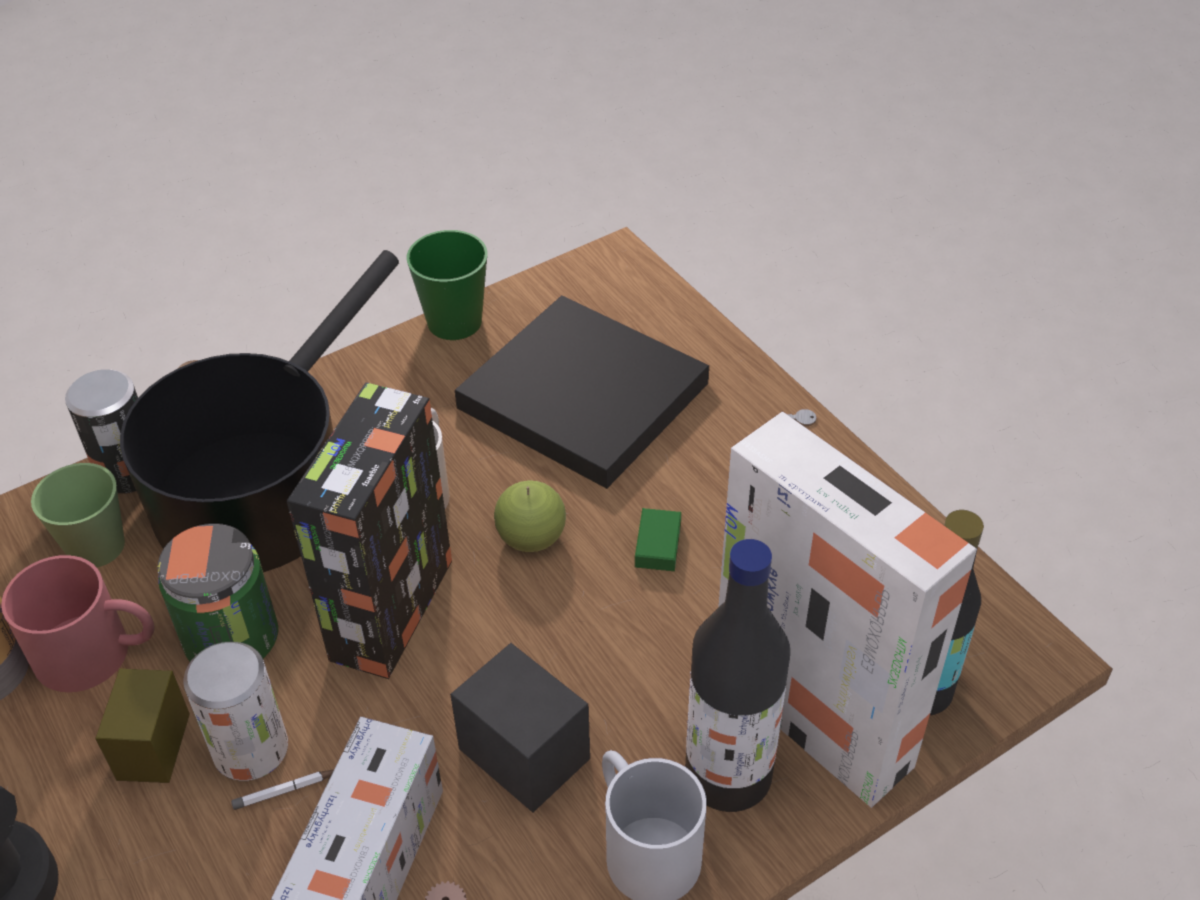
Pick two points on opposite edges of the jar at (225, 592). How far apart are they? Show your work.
Actual span ≈ 8.7 cm
Edges: (168, 610), (265, 581)
Apparent span = √((265 − 168)² + (610 − 581)²) = 101 px
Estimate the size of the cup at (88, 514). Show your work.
Actual span ≈ 10.2 cm
Edges: (55, 470), (119, 554)
Apparent span = √((119 − 55)² + (554 − 470)²) = 106 px
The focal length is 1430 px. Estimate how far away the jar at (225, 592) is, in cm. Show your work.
Depth = focal length × actual span ÷ apparent span = 1430 × 8.7 ÷ 101 = 123.2 cm
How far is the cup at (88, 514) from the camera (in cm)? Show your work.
Depth = focal length × actual span ÷ apparent span = 1430 × 10.2 ÷ 106 = 137.6 cm
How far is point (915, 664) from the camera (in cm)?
107.7
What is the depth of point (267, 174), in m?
3.351
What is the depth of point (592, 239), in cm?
317.1
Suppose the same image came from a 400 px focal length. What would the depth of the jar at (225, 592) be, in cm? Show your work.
Depth = focal length × actual span ÷ apparent span = 400 × 8.7 ÷ 101 = 34.5 cm
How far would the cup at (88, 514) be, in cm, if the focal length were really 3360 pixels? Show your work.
Depth = focal length × actual span ÷ apparent span = 3360 × 10.2 ÷ 106 = 323.3 cm
